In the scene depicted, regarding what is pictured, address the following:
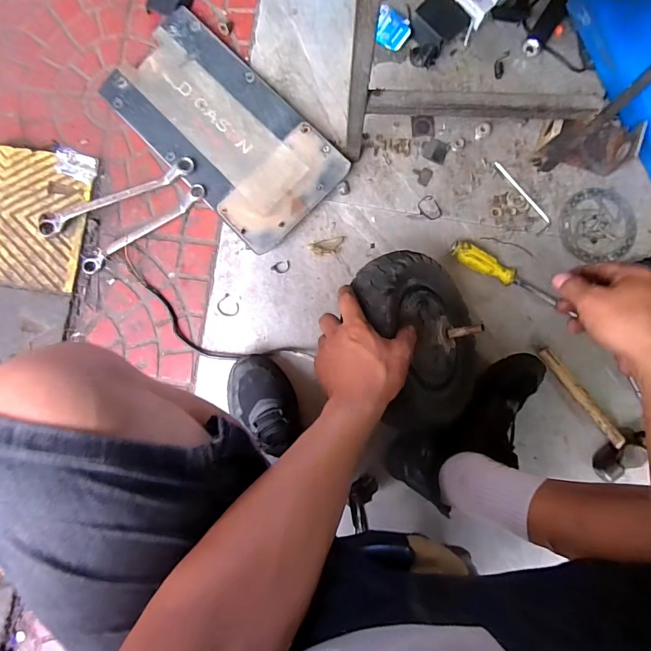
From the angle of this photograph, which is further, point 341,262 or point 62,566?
point 341,262

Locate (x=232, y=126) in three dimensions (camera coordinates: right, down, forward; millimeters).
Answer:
(-162, -345, 698)

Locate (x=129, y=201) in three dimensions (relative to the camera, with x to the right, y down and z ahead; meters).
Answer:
(-0.361, -0.228, 0.741)

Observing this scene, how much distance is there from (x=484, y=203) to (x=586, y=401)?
38.2 centimetres

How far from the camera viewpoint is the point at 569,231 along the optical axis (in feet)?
2.332

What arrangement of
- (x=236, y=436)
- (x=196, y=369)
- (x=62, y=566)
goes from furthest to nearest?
(x=196, y=369) > (x=236, y=436) > (x=62, y=566)

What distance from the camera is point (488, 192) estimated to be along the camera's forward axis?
712 millimetres

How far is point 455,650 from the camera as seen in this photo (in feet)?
0.998

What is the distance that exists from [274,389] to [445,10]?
2.372 ft

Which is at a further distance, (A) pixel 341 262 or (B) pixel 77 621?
(A) pixel 341 262

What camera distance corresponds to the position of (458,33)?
719 mm

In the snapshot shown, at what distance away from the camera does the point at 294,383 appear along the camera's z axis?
2.254 ft

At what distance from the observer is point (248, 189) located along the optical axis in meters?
0.689

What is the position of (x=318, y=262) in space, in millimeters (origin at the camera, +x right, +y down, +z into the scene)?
(-13, -110, 702)

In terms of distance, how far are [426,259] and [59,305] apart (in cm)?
63.8

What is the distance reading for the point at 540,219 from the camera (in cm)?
71.1

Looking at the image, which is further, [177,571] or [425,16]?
[425,16]

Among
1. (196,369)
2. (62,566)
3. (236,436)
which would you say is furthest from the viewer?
(196,369)

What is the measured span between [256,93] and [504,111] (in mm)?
412

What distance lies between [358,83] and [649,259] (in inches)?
22.92

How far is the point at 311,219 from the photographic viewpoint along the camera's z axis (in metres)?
0.707

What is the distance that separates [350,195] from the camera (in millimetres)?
712

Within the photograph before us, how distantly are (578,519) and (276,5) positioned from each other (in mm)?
922
